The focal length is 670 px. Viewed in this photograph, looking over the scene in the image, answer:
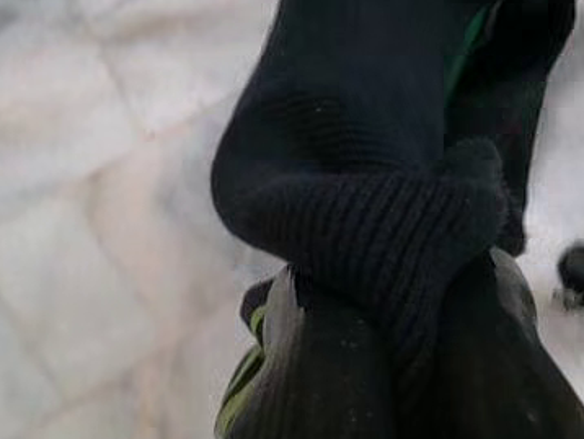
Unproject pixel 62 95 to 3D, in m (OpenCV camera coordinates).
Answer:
(-0.304, -0.164, 0.902)

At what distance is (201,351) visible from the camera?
804 mm

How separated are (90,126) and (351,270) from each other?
87.4 cm

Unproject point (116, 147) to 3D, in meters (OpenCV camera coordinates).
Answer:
(-0.227, -0.092, 0.877)

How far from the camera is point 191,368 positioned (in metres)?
0.801

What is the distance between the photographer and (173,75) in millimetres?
893

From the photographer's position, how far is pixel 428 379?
0.062 m

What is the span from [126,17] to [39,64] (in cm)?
13.2

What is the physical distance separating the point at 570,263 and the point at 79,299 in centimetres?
59.5

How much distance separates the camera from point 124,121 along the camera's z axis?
885 millimetres

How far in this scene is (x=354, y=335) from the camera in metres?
0.063

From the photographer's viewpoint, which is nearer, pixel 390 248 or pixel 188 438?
pixel 390 248

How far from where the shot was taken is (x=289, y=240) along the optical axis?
0.243 ft

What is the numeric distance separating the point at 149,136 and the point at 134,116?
0.035 meters

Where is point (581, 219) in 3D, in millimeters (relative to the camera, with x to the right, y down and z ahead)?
(349, 1, 764)

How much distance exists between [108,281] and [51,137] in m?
0.212

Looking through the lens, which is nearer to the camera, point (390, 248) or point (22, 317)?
point (390, 248)

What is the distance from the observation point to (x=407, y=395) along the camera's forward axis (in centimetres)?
6.1

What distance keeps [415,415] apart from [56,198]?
86.8 cm

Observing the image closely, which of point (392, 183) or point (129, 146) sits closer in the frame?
point (392, 183)

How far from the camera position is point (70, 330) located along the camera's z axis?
82.4 cm
